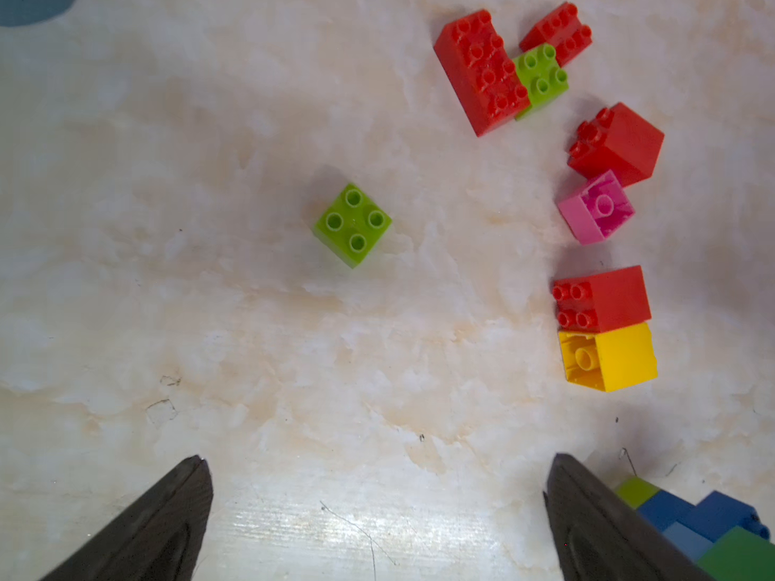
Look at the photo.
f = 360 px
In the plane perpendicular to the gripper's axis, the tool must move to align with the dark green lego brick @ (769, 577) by 0.175 m to the right and 0.094 m down.
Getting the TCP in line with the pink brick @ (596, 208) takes 0.141 m to the right and 0.023 m up.
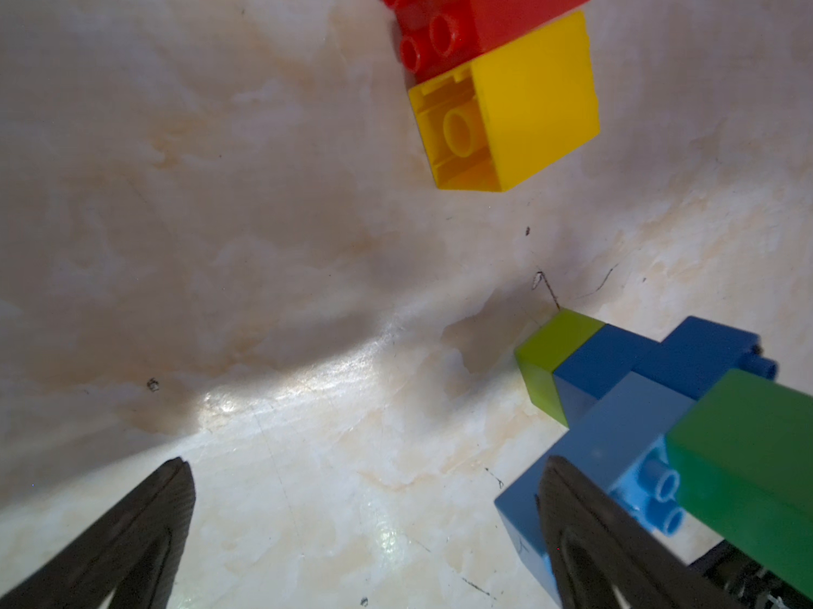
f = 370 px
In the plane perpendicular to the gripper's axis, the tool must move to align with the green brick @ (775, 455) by 0.101 m to the right and 0.011 m up.
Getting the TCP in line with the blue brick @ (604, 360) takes 0.088 m to the right and 0.003 m up.
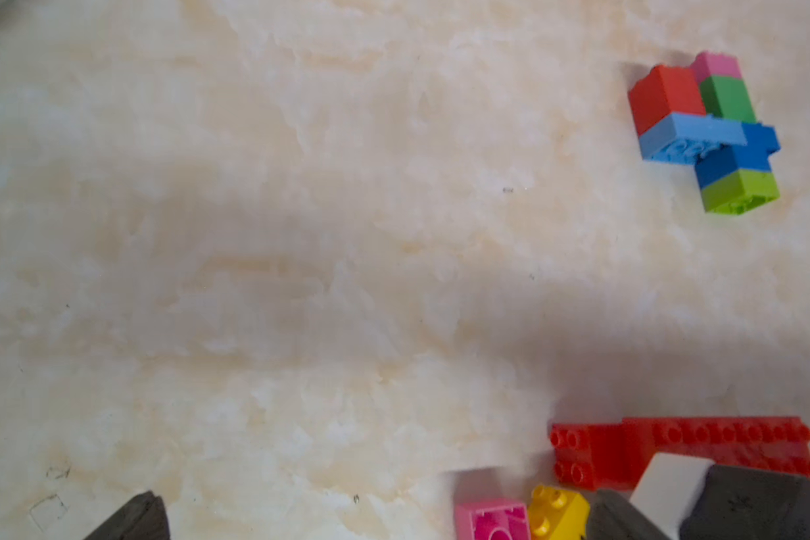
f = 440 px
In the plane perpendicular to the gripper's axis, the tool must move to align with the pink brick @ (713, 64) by 0.269 m to the right and 0.067 m up.
